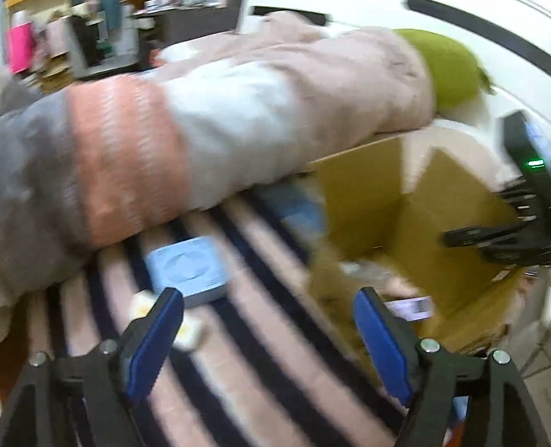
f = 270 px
(1) Give me the direct distance from the spot at pixel x=451, y=172 to the spot at pixel x=287, y=380. (in meters) Round it. Just the number.
Solution: 0.28
(2) the depth at the spot at pixel x=451, y=172 (meters)? Round it. Just the number.
Solution: 0.25
(3) How far does the camera sit from the spot at pixel x=150, y=96 (meters)? Round it. Just the number.
Solution: 0.27
(4) If I drew a straight line from the spot at pixel x=131, y=339 to the spot at pixel x=150, y=96, how long would it be (meters)? Round it. Just the number.
Solution: 0.29
